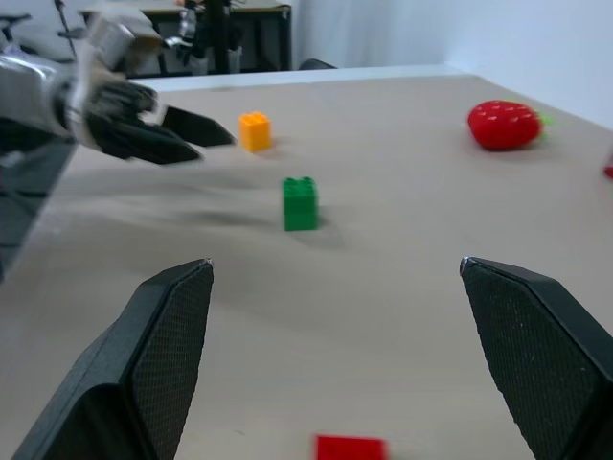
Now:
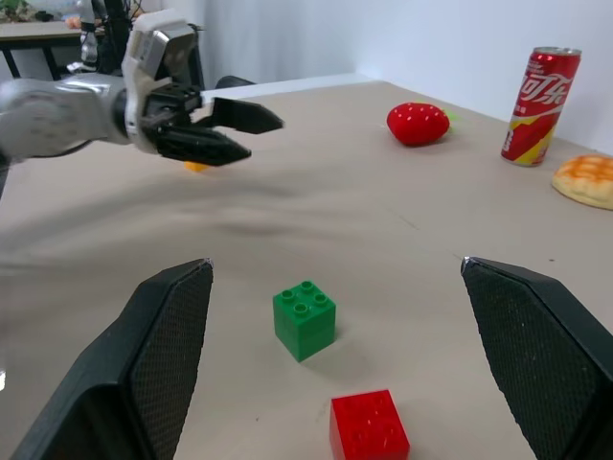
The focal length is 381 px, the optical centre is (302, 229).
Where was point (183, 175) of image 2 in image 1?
[237, 155]
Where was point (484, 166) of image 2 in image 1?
[577, 182]
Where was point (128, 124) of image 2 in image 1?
moved
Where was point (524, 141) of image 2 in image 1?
out of view
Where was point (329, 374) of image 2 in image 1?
[333, 397]
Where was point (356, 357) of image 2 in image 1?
[368, 384]
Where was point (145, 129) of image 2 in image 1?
moved
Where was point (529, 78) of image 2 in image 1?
out of view
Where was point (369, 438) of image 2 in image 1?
out of view
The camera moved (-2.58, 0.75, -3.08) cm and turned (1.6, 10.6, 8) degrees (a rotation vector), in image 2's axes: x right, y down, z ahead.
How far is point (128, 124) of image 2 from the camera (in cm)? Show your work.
In image 1: it moved, so can't triangulate
Depth by eye ≈ 33.3 cm
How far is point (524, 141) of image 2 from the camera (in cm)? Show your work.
In image 1: out of view, so can't triangulate
Depth by eye ≈ 50.4 cm
